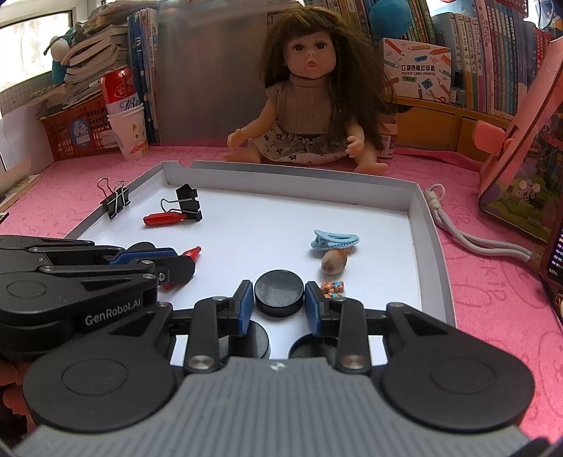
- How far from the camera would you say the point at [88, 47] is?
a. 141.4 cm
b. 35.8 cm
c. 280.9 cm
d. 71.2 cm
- b.
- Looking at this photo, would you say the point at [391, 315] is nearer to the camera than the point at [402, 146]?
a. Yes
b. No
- a.
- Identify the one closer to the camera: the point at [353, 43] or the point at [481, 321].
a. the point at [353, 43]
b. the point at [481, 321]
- b.
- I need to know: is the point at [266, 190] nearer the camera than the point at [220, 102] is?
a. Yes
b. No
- a.
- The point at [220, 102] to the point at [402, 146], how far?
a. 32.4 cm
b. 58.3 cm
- a.
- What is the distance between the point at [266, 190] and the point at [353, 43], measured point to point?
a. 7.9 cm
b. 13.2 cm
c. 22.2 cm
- c.
